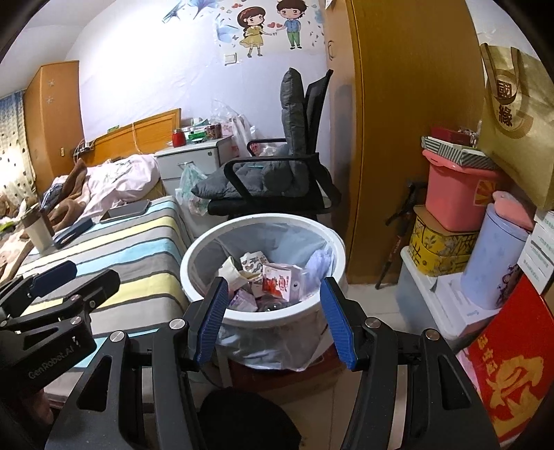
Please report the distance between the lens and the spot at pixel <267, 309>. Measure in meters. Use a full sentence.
The spot at pixel <267, 309> has a depth from the camera of 0.289 meters.
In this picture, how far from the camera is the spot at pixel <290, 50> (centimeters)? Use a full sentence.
Looking through the camera, the spot at pixel <290, 50> is about 100.2 centimeters away.
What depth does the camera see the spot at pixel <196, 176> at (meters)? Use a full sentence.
From where the picture was taken, the spot at pixel <196, 176> is about 1.011 meters away.
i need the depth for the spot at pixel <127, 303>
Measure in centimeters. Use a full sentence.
The distance from the camera to the spot at pixel <127, 303> is 22.5 centimeters.
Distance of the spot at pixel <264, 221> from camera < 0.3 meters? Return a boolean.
False
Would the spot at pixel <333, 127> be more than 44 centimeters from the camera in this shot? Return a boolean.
True
